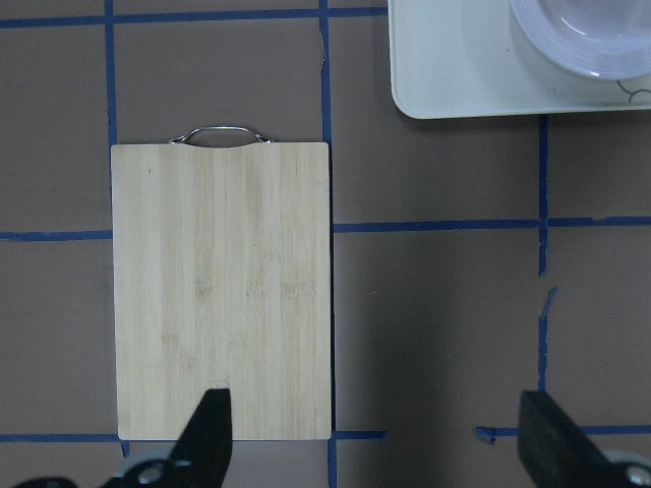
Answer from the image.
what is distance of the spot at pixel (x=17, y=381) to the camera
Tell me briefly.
Looks like 54.7 cm.
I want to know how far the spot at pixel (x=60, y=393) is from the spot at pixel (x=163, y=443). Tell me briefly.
roughly 13.4 cm
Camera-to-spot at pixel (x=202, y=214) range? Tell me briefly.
I'd estimate 52.4 cm.
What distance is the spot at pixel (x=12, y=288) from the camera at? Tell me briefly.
Roughly 54.3 cm from the viewpoint.
